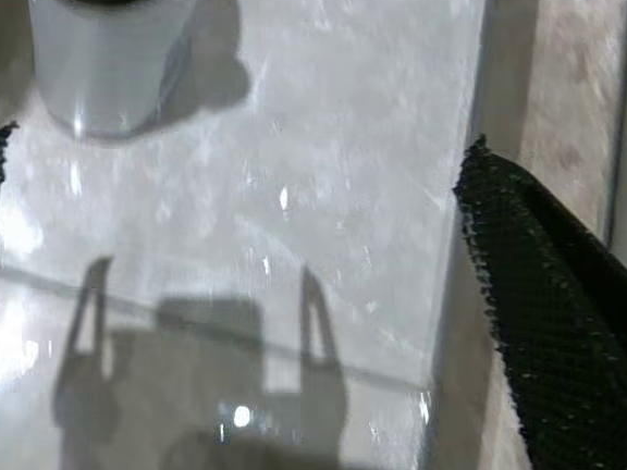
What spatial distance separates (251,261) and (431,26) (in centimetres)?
16.6

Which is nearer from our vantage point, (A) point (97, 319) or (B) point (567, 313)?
(B) point (567, 313)

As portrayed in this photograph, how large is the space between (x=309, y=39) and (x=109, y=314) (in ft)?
0.584

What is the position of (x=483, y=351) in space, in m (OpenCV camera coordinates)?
(0.073, 0.051, 0.337)

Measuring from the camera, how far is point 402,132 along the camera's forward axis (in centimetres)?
38.2

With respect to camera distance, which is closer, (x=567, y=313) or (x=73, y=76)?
(x=567, y=313)

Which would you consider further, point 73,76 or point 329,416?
point 329,416

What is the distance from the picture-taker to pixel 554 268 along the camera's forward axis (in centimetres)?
10.2

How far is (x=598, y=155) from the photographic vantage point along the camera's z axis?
1.153 feet

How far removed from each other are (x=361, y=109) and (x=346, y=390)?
143 mm

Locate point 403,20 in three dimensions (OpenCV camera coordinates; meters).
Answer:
(0.047, -0.118, 0.392)

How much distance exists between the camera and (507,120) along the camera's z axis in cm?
36.1

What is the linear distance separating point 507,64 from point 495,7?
0.045 metres

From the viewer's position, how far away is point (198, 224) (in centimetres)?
34.1

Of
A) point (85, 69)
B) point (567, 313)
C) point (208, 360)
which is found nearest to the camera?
point (567, 313)

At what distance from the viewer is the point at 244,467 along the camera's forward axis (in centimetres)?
33.1

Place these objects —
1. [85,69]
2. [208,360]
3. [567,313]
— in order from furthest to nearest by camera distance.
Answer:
[208,360]
[85,69]
[567,313]

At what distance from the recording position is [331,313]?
35.4cm

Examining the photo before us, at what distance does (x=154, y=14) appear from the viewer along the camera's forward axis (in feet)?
0.707

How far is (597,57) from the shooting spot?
14.24 inches

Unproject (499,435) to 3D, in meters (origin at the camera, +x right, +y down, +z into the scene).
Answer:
(0.075, 0.084, 0.322)

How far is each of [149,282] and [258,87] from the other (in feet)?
0.379

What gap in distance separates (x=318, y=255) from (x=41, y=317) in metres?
0.138
